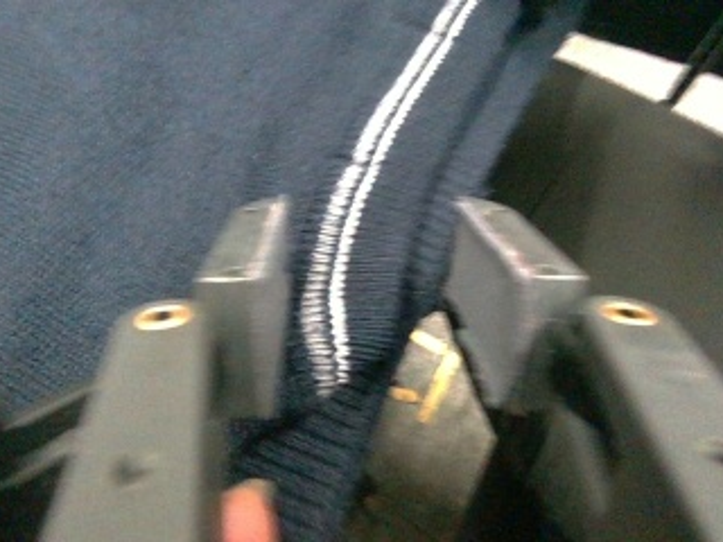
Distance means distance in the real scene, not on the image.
[INFO] est. distance point (317, 233) to point (514, 385): 5 centimetres
[INFO] d(point (44, 267), point (46, 156)): 4 centimetres
[INFO] point (428, 226) camera depth: 11 centimetres
[INFO] point (514, 385) z-depth: 8 centimetres
[INFO] camera range to point (620, 396): 6 centimetres
[INFO] distance from camera to point (44, 267): 11 centimetres
[INFO] depth at point (299, 482): 9 centimetres
[INFO] point (46, 156) depth (from camera): 13 centimetres
